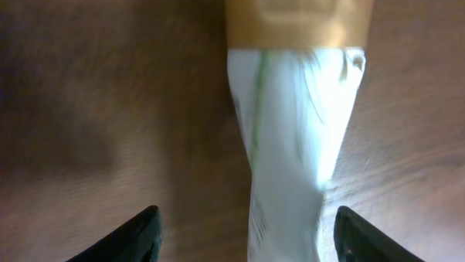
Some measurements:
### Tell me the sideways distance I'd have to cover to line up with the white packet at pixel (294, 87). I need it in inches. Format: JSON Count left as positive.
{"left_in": -0.7}

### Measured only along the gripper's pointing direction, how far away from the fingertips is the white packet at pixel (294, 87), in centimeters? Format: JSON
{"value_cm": 1.5}

